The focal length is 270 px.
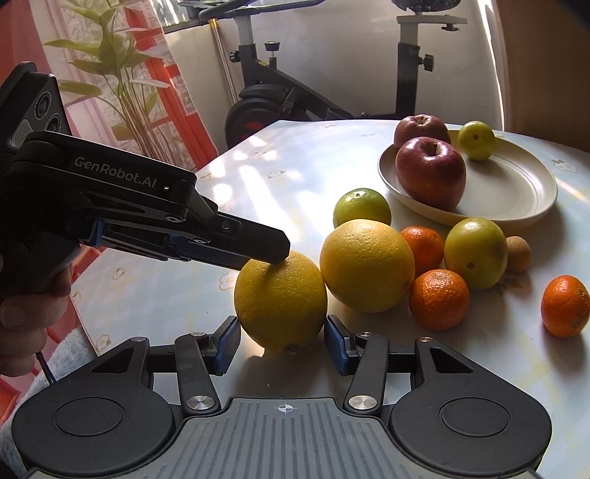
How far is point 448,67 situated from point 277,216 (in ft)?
3.195

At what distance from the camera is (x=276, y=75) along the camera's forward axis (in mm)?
831

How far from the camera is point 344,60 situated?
90.2 centimetres

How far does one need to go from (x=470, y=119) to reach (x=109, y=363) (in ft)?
3.883

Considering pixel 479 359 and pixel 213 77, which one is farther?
pixel 213 77

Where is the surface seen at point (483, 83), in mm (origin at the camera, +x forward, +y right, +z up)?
(642, 724, 631)

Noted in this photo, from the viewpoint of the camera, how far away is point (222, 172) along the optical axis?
17.53 inches

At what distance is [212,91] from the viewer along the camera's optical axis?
1156 mm

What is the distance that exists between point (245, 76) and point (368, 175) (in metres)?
0.875

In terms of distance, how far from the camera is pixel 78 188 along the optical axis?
2.97 inches

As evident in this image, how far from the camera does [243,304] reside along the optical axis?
125mm

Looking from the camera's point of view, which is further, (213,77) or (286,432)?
(213,77)

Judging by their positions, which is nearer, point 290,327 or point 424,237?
point 290,327

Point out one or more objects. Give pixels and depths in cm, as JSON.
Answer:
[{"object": "bigger yellow citrus", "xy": [367, 265], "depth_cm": 13.6}, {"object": "exercise bike", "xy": [295, 90], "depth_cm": 83.6}]

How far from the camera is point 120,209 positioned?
9.0 centimetres

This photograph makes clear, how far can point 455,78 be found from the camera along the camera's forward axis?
698 millimetres

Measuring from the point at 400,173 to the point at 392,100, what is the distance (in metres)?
0.973

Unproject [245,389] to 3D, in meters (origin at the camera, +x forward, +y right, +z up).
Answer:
(0.155, -0.023, -0.081)
